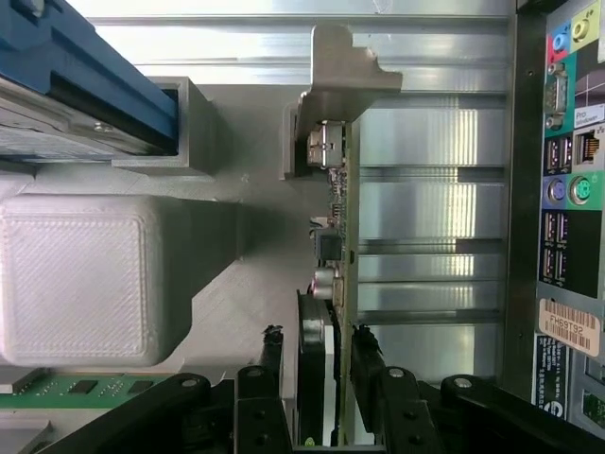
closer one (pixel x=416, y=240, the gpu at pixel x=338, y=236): the gpu at pixel x=338, y=236
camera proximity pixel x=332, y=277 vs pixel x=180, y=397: pixel x=180, y=397
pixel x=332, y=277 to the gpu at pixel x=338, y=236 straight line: 0.6 inches
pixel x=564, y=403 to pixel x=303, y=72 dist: 8.8 inches
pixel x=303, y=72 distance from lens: 7.8 inches
